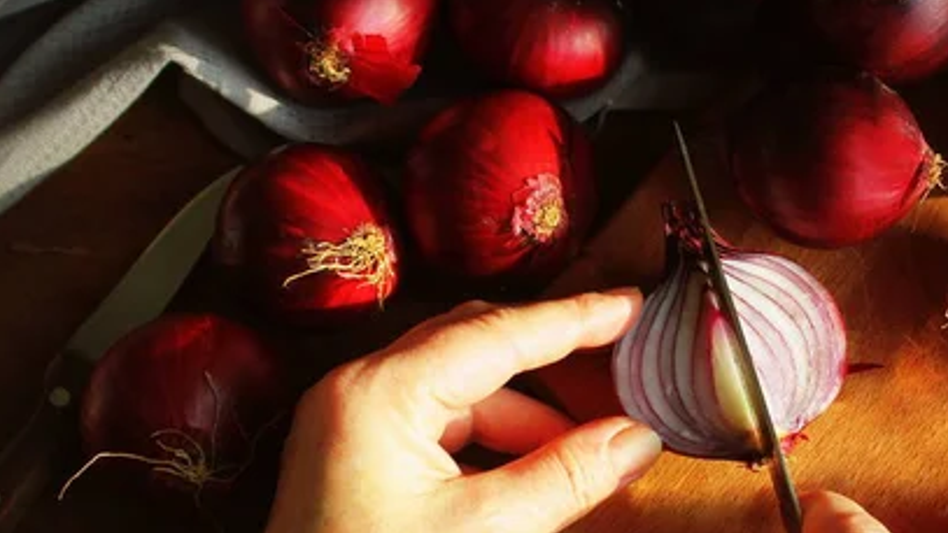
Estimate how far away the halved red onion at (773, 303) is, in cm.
71.1
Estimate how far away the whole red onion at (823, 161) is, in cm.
69.9
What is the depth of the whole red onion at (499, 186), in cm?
70.3
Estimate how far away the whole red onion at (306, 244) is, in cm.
70.3
